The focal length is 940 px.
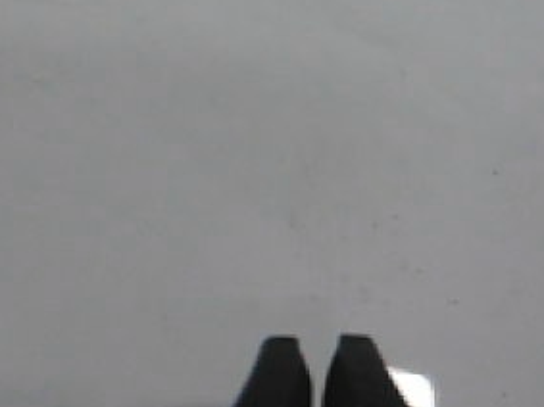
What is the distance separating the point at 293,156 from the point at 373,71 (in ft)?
0.066

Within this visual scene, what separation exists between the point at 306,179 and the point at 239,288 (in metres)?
0.021

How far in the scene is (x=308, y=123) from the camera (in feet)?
0.511

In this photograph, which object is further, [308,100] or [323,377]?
[308,100]

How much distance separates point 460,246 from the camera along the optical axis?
0.508ft

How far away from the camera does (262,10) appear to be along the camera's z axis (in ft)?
0.518

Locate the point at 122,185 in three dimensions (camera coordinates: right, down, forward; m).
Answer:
(-0.024, -0.003, 0.153)

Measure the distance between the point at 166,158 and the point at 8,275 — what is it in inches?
1.18

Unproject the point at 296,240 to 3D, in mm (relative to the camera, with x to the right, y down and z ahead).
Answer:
(4, 6, 154)

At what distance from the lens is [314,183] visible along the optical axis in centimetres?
15.5

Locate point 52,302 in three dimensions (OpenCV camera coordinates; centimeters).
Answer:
(-3.4, 1.5, 15.1)

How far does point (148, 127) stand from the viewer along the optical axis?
15.5 cm

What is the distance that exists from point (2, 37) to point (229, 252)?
0.167ft

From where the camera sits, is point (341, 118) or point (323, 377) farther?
point (341, 118)

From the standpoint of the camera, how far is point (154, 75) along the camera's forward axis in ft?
0.511

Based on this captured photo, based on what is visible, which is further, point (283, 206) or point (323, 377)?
point (283, 206)

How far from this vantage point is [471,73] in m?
0.159

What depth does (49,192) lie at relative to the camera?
153mm

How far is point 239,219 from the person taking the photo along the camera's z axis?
15.4 centimetres

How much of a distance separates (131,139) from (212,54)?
0.019m

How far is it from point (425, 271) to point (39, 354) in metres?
0.062
